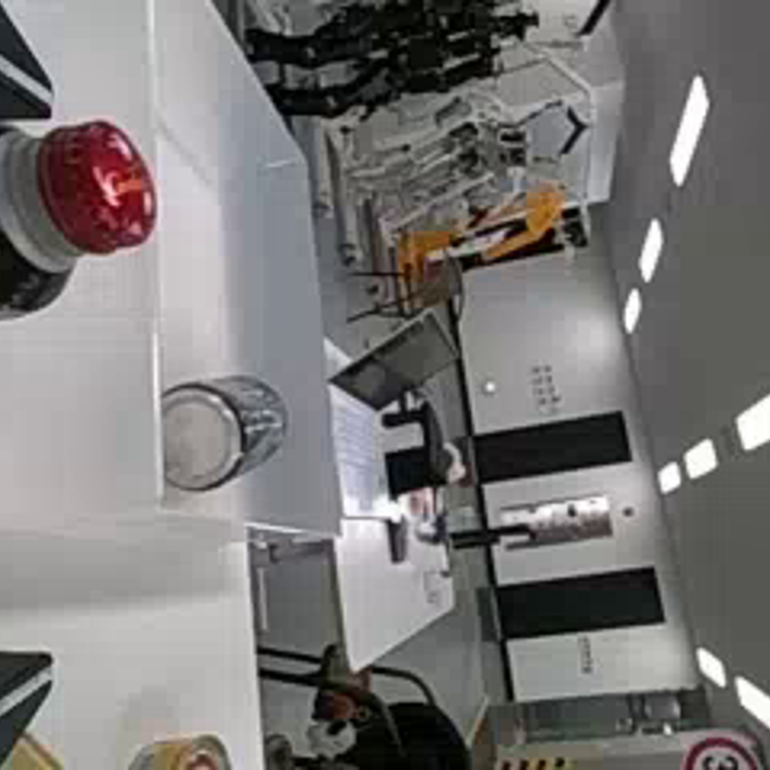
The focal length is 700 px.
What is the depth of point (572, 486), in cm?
697.3
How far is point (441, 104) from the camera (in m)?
4.595
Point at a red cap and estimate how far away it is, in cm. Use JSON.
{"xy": [97, 197], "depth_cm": 20.0}
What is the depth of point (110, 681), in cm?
36.5
